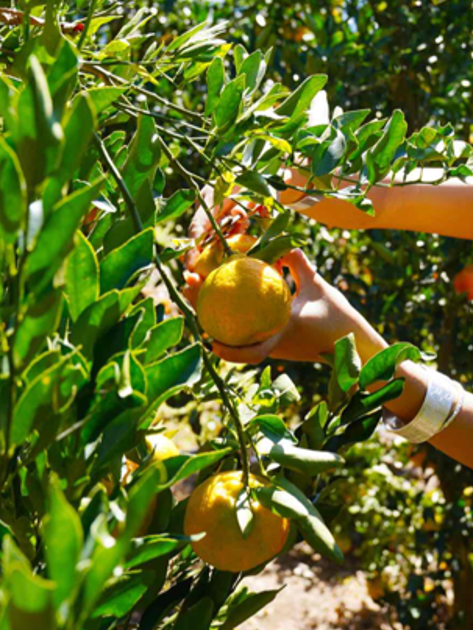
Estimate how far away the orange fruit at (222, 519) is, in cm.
73.2
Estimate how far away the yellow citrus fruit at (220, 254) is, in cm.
109.7
